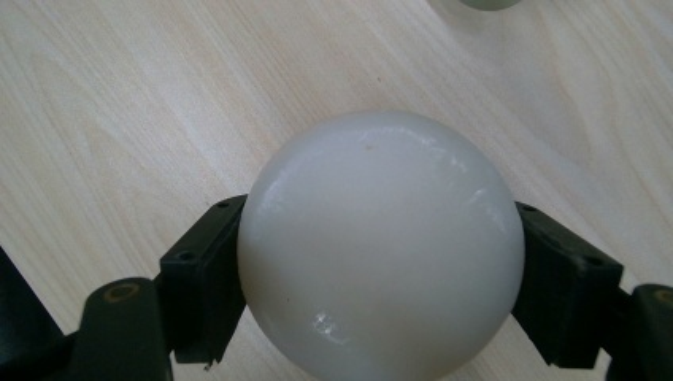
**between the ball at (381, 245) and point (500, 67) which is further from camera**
point (500, 67)

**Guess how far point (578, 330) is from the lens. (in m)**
0.067 m

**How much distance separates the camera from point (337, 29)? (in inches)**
5.8 in

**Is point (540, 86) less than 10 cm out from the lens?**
no

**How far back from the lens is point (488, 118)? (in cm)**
14.5 cm

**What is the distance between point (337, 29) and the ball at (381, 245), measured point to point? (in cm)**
11.1 cm

